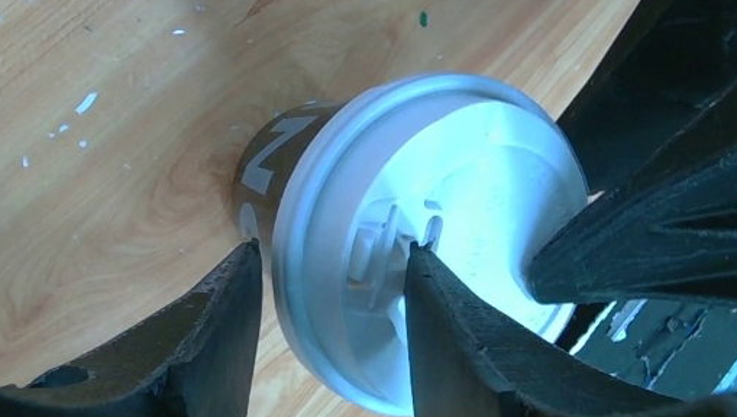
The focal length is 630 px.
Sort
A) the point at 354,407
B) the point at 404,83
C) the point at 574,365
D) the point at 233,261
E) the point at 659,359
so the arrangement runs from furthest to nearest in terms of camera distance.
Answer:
the point at 659,359 → the point at 354,407 → the point at 404,83 → the point at 233,261 → the point at 574,365

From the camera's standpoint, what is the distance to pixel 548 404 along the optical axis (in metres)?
0.063

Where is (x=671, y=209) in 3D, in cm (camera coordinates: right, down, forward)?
(6.6, 0.0, 14.0)

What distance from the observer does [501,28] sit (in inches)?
10.69

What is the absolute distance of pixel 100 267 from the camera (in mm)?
209

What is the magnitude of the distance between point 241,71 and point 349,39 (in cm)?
4.5

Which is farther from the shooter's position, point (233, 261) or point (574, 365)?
point (233, 261)

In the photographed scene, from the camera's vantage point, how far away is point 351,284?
135mm

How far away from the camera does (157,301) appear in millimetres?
221

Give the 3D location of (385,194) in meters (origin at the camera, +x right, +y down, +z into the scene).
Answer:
(0.004, -0.003, 0.136)

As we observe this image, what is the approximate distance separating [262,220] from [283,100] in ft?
0.194

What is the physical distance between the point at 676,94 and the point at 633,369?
0.241 meters

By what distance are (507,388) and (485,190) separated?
88 millimetres

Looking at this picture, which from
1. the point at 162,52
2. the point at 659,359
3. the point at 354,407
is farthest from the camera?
the point at 659,359

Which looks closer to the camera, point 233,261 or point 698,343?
point 233,261

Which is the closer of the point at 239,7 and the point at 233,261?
the point at 233,261

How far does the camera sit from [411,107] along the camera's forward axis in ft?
0.473

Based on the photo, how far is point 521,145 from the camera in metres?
0.156

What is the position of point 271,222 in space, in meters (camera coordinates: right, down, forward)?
(-0.029, 0.004, 0.182)

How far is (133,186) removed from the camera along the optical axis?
0.686 feet

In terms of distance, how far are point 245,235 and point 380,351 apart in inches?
3.55

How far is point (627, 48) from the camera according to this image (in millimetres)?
161

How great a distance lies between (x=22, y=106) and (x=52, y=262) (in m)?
0.052
